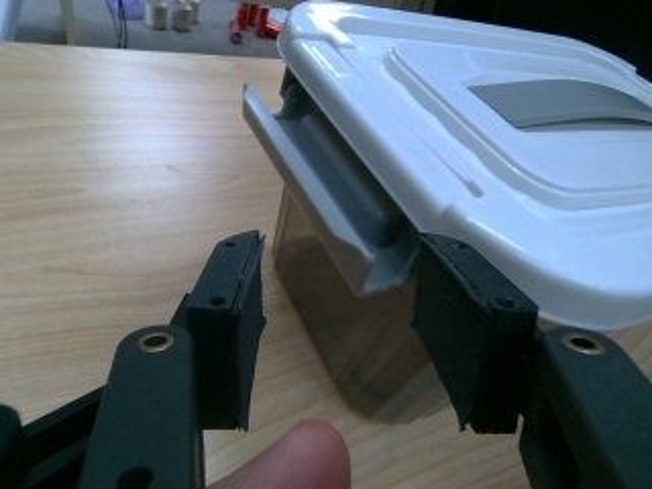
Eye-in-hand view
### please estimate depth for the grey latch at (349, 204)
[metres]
0.16

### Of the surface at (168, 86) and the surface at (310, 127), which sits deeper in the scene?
surface at (168, 86)

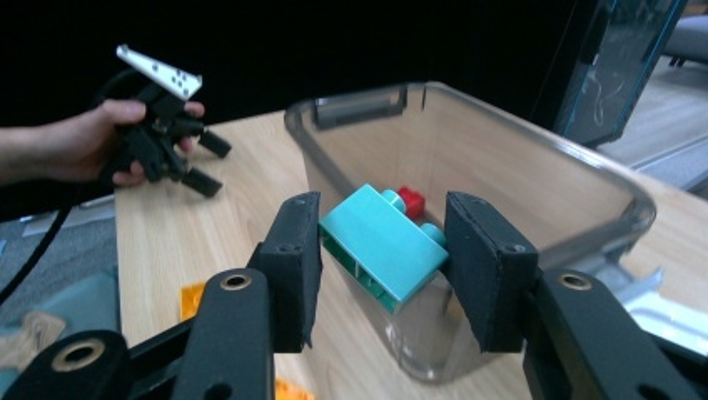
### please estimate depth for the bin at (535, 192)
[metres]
0.28

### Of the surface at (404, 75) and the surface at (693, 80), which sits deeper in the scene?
surface at (693, 80)

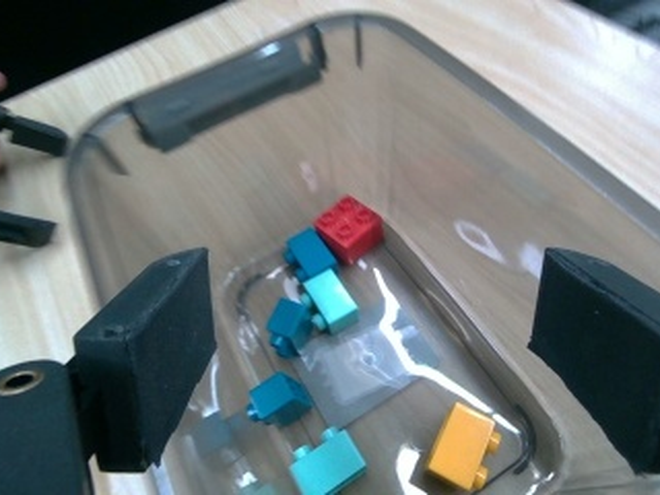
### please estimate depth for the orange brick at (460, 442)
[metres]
0.20

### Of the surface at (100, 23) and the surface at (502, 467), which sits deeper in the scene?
surface at (100, 23)

